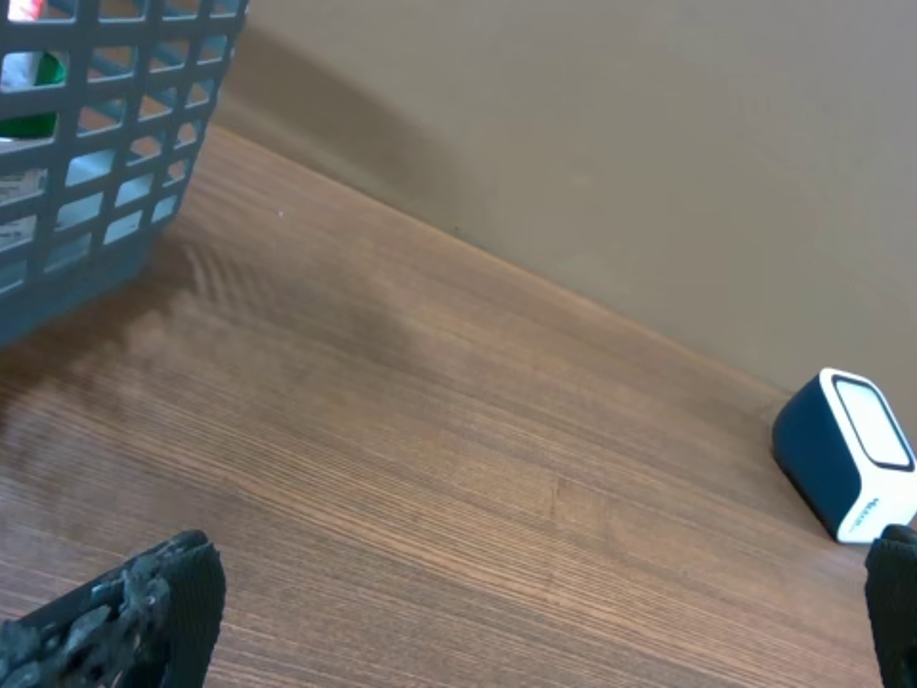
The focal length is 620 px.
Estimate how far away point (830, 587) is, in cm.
42.3
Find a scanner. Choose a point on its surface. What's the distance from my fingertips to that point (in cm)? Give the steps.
Where the fingertips would meet: at (538, 564), depth ≈ 9.5 cm
Scanner: at (851, 455), depth ≈ 46.7 cm
Ahead = object depth - fingertip depth = 46.7 - 9.5 = 37.2 cm
Right of the fingertips ≈ 23.2 cm
Down from the fingertips ≈ 5.0 cm
Total distance = √(ahead² + right² + down²) = √(37.2² + 23.2² + 5.0²) = 44.1 cm
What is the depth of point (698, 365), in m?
0.626
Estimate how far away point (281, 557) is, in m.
0.262
